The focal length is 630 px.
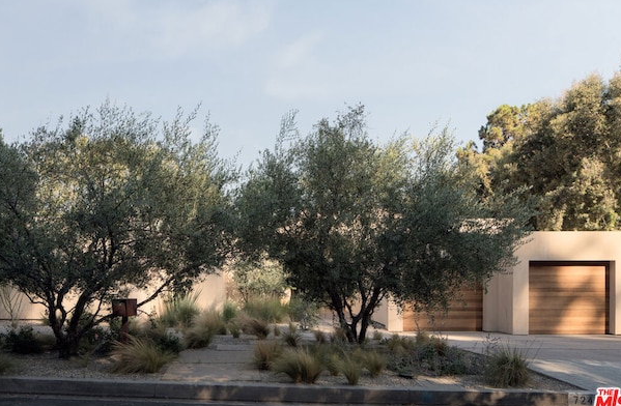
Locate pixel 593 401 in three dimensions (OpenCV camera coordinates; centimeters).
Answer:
(395, 277, 884)

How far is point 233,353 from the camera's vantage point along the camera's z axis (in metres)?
12.0

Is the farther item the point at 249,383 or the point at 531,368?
the point at 531,368

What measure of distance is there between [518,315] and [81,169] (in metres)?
12.7

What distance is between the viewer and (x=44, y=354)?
11.2m

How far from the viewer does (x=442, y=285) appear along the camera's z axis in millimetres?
10938

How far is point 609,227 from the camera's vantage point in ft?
85.2

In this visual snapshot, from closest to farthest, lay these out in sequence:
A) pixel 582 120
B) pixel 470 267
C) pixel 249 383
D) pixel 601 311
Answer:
pixel 249 383 → pixel 470 267 → pixel 601 311 → pixel 582 120

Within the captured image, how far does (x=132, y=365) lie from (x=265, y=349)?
2089mm

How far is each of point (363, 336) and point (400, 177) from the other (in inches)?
128

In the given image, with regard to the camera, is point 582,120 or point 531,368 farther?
point 582,120

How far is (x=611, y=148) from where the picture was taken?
2486cm

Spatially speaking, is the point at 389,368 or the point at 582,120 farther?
the point at 582,120

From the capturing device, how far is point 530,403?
8.78m

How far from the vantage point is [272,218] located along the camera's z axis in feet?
35.8

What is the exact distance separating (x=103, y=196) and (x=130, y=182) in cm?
51

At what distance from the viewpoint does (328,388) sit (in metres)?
8.68

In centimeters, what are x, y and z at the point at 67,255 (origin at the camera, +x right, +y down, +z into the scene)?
(-374, 81, 979)

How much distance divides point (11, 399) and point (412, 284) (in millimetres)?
6329

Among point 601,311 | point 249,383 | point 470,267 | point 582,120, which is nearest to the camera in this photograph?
point 249,383

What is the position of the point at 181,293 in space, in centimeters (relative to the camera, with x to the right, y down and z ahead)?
(-222, 157, 1096)

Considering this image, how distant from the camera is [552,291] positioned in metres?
18.2

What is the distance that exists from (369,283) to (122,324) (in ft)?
14.4
